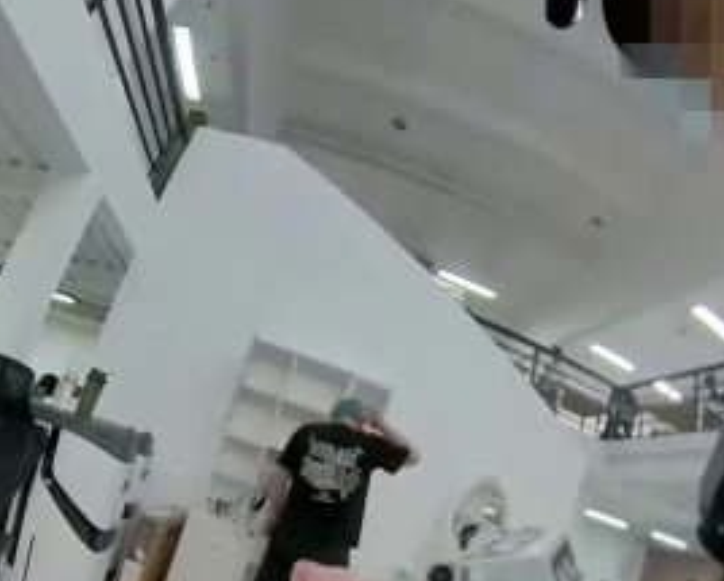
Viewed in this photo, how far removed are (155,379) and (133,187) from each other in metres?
1.427

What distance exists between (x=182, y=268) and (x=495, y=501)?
9.862ft

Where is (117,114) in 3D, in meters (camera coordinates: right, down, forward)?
(-1.421, -1.188, 2.311)

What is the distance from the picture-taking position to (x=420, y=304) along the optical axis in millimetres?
3370

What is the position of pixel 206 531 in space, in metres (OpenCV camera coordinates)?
(-0.818, 1.277, 1.815)

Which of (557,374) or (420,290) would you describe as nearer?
(420,290)

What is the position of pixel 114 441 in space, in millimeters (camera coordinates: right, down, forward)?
(-982, 561, 1346)

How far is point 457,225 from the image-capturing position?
704.8 centimetres

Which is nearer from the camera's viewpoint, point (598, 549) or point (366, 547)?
point (366, 547)

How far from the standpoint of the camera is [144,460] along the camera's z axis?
1.863 m

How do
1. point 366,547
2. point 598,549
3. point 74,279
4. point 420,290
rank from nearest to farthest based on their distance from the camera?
point 366,547, point 420,290, point 74,279, point 598,549

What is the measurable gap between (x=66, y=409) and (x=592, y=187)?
6538mm

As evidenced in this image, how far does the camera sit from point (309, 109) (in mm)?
5982

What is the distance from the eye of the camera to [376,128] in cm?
602.6

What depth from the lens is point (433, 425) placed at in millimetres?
2953

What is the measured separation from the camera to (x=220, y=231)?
3.214 m

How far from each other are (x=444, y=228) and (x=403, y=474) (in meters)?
5.112

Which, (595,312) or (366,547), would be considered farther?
(595,312)

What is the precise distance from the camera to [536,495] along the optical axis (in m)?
2.992

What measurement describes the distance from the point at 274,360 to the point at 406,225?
16.522 ft

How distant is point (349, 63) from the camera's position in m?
5.311

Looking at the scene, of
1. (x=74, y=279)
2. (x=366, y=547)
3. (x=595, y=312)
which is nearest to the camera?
(x=366, y=547)

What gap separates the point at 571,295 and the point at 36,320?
7806 millimetres
